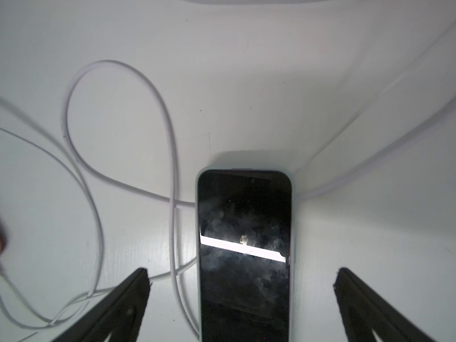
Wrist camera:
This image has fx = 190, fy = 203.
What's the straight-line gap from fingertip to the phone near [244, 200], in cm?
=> Approximately 5.4 centimetres.
